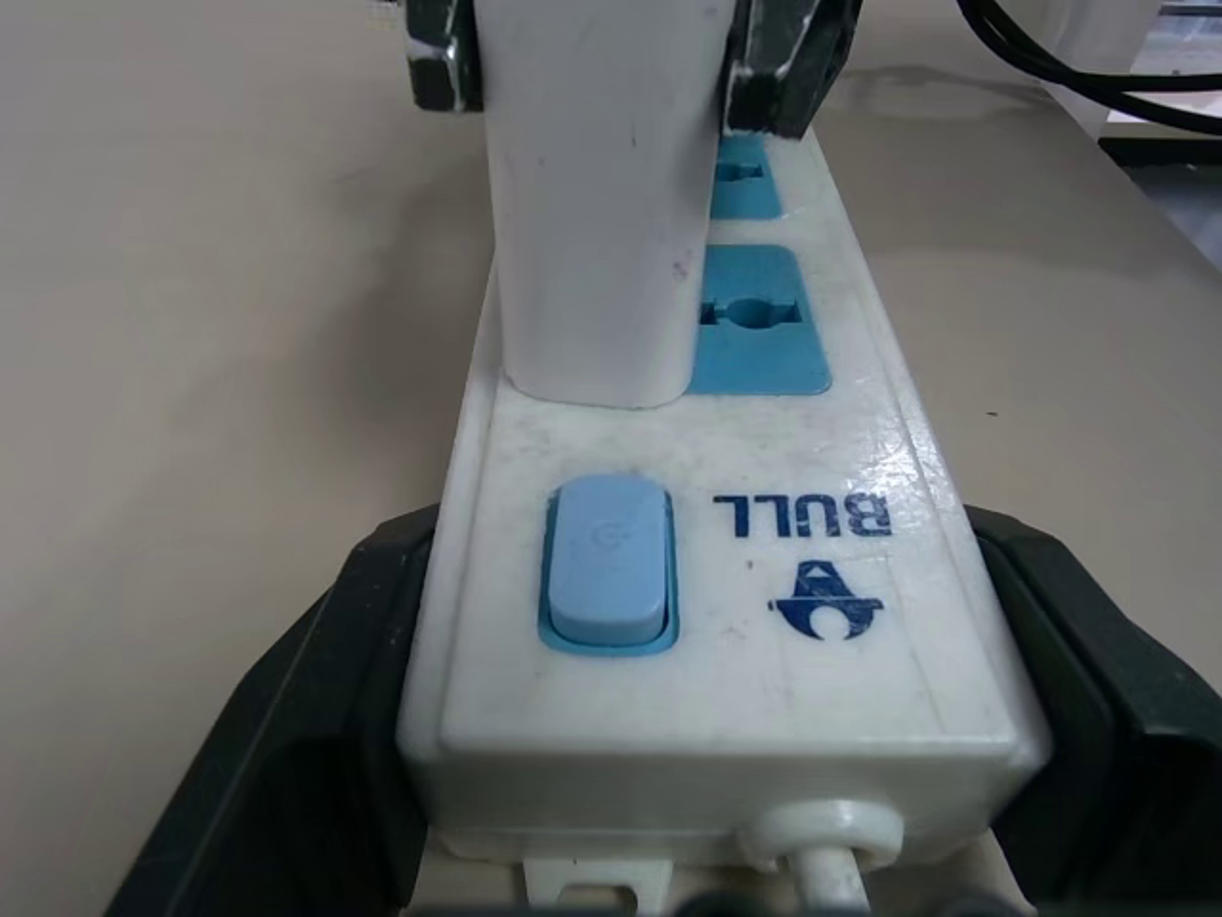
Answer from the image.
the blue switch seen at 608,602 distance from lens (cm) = 6.8
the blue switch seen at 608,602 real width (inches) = 0.5
